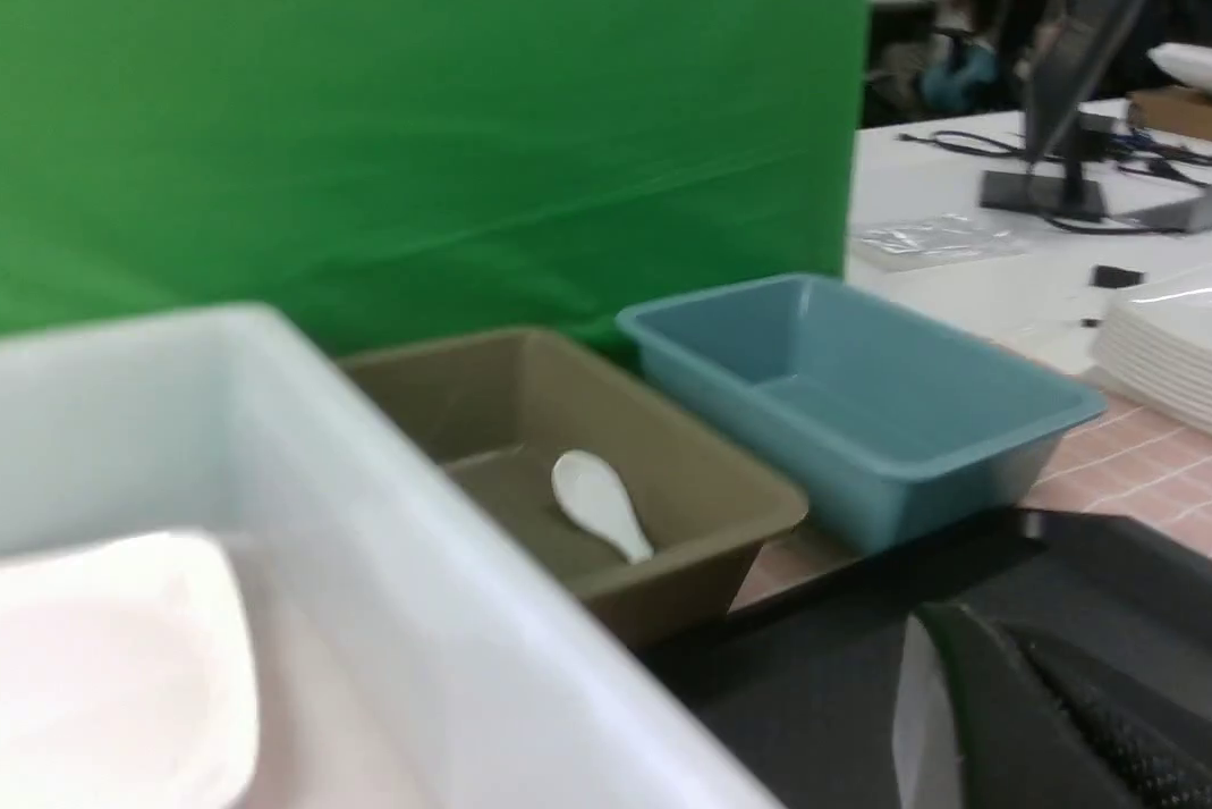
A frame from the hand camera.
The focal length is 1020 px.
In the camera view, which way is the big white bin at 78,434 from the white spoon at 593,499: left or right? left
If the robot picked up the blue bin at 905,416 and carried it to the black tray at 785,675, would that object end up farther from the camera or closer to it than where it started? closer
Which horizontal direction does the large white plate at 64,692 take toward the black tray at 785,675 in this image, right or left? right
